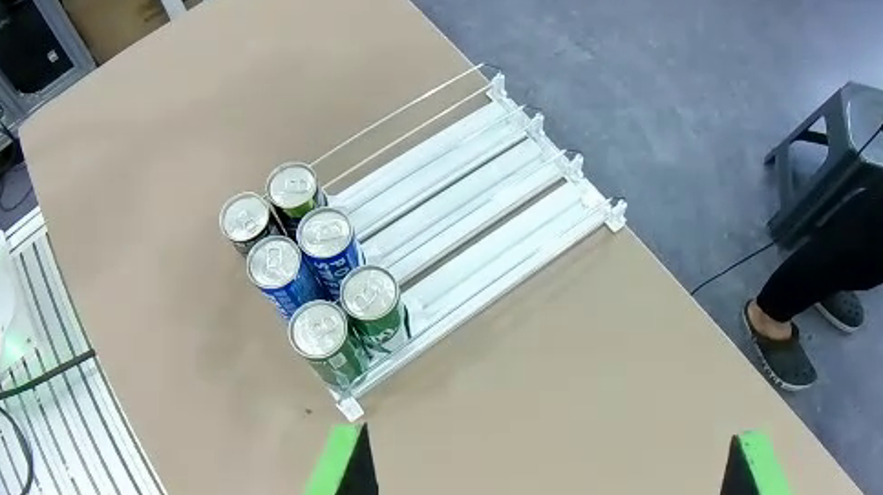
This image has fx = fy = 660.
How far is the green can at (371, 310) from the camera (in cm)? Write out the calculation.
Real size ~ 4.6 cm
Endpoints: (350, 317), (400, 301)
Size in the image = sqrt((400 - 350)**2 + (317 - 301)**2) = 52 px
Depth = focal length * real size / size in the image = 660 * 4.6 / 52 = 58.4 cm
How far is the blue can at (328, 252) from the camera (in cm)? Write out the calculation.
Real size ~ 4.6 cm
Endpoints: (310, 263), (354, 237)
Size in the image = sqrt((354 - 310)**2 + (263 - 237)**2) = 51 px
Depth = focal length * real size / size in the image = 660 * 4.6 / 51 = 59.5 cm
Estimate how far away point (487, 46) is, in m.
1.971
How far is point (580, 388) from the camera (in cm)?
68.0
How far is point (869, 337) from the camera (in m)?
1.749
